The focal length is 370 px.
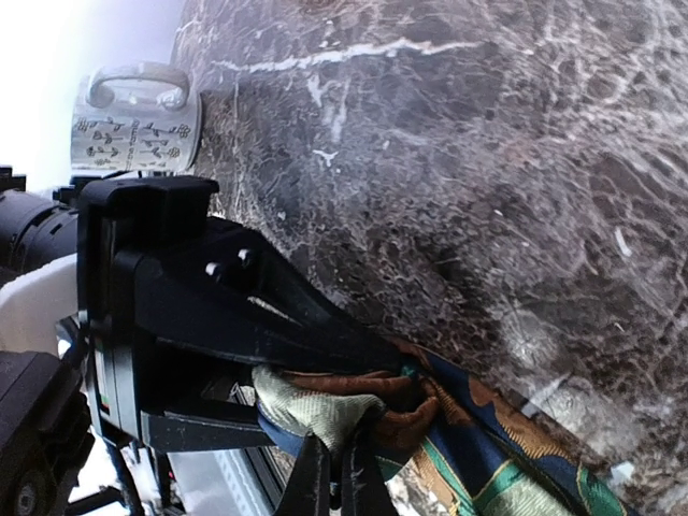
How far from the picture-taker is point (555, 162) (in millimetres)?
78

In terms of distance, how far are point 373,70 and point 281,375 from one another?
0.374 ft

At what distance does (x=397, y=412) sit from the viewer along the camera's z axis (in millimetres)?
96

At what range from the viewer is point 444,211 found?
0.355 ft

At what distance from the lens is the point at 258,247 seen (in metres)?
0.142

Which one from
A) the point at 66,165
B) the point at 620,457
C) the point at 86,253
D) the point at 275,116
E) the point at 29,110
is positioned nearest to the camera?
the point at 620,457

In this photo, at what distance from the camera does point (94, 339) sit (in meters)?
0.101

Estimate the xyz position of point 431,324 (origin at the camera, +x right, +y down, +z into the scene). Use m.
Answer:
(0.031, 0.021, 0.113)

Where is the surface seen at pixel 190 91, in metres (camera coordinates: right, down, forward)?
(-0.132, -0.153, 0.298)

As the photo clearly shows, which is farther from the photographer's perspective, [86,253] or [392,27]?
[392,27]

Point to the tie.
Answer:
(505, 430)

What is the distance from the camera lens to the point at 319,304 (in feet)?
0.418

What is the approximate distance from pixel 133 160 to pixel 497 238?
1.011ft

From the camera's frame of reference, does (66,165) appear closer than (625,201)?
No

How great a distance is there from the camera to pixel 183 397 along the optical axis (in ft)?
0.347

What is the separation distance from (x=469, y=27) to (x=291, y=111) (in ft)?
0.350

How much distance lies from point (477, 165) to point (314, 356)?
0.234ft

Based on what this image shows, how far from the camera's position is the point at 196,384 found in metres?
0.111
